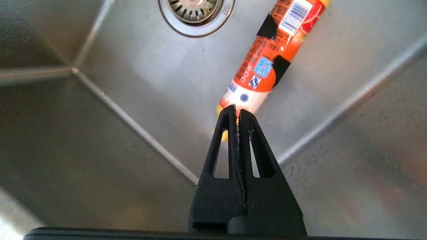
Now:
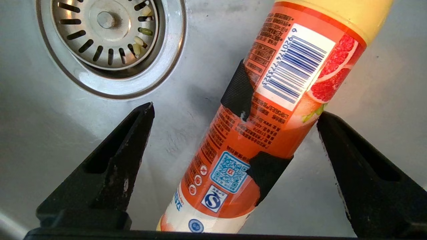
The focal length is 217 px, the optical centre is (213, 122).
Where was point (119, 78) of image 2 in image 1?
[195, 26]
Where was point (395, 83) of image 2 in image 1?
[341, 28]
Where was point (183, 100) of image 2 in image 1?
[230, 38]
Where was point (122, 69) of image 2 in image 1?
[196, 22]
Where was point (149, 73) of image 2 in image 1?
[213, 23]
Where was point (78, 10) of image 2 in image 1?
out of view
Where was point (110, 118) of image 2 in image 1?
[189, 49]
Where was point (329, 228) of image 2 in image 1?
[306, 114]
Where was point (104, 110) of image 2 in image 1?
[186, 44]
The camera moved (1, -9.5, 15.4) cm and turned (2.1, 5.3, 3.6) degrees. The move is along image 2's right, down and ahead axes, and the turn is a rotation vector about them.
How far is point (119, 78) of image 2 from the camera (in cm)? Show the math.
Same point in image 1: (195, 26)
Lens distortion: small
With the camera's turn undone = (195, 26) rotated by (-2.1, -5.3, -3.6) degrees = (169, 36)
Shift in x = 169 − 119 = 50 px
Pixels from centre = 169 − 213 = -44 px
Depth = (focal length × move right − pixels from centre × move ahead) / shift = (217 × 1 − (-44) × 15.4) / 50 = (217 − (-677.6)) / 50 = 894.6 / 50 = 17.9 cm
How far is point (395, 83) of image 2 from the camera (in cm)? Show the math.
Same point in image 1: (341, 28)
Lens distortion: small
With the camera's turn undone = (341, 28) rotated by (-2.1, -5.3, -3.6) degrees = (308, 35)
Shift in x = 308 − 395 = -87 px
Pixels from centre = 308 − 213 = 95 px
Depth = (focal length × move right − pixels from centre × move ahead) / shift = (217 × 1 − 95 × 15.4) / (-87) = (217 − 1463) / (-87) = -1246 / (-87) = 14.3 cm
